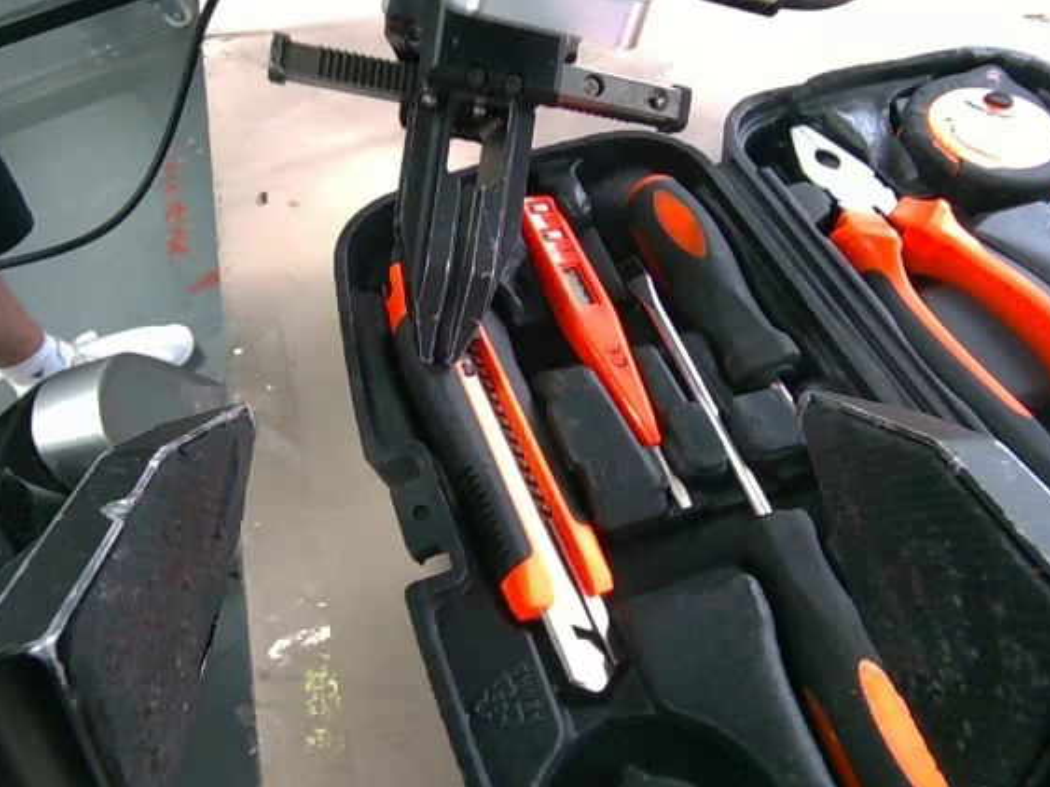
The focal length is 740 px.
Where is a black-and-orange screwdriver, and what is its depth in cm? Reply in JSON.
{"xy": [579, 299], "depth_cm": 22.6}
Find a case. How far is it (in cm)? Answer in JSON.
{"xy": [698, 709], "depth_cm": 16.8}
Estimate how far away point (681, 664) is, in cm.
17.4
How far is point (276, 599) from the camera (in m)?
0.208
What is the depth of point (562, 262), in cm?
23.3
